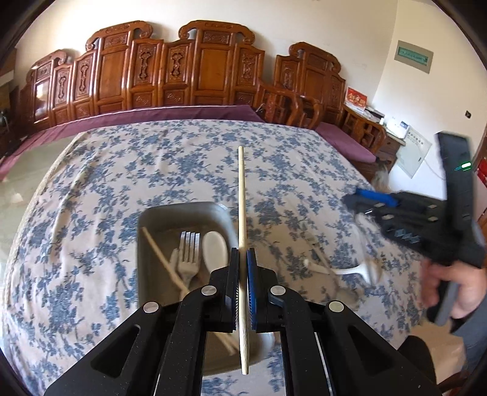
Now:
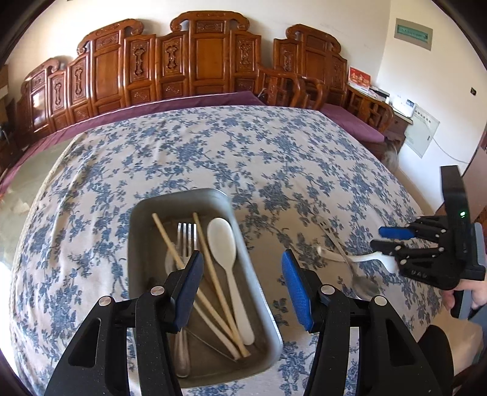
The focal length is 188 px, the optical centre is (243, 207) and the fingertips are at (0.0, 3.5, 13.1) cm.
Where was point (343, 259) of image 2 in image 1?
[327, 271]
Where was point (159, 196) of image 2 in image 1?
[164, 206]
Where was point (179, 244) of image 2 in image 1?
[181, 250]
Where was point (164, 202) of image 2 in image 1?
[168, 211]
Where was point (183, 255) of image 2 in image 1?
[184, 260]
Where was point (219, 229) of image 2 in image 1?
[213, 241]
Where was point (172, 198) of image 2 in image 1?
[176, 208]
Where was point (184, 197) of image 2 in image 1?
[187, 208]
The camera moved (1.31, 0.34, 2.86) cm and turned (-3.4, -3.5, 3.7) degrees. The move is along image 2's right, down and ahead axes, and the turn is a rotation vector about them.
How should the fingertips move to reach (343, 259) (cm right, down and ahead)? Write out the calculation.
Same point in image 1: (327, 271)
Lens distortion: too large to triangulate
Depth by eye ~ 23.7 cm
Right of the camera ~ 14.6 cm
Down from the camera ~ 7.6 cm
From the fingertips = (right, down, depth) - fingertips = (14.6, 7.6, 23.7) - (0.0, 3.5, 13.1) = (14.6, 4.1, 10.6) cm
Is that point where the fingertips would close? no
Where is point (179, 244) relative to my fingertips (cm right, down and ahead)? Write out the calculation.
Same point in image 1: (181, 250)
Lens distortion: small
With the camera's turn undone = (181, 250) rotated by (3.4, 3.5, -3.7) degrees = (197, 241)
Parallax in x = 197 - 179 = 18 px
Pixels from centre = 197 - 243 = -46 px
Depth = (focal length * move right - pixels from centre * move ahead) / parallax = (188 * 1.31 - (-46) * 2.86) / 18 = (246.28 - (-131.56)) / 18 = 377.84 / 18 = 21.0 cm
Right of the camera ~ -7.6 cm
Down from the camera ~ 4.4 cm
From the fingertips = (right, down, depth) - fingertips = (-7.6, 4.4, 21.0) - (0.0, 3.5, 13.1) = (-7.6, 0.9, 7.9) cm
Is that point where the fingertips would close? no
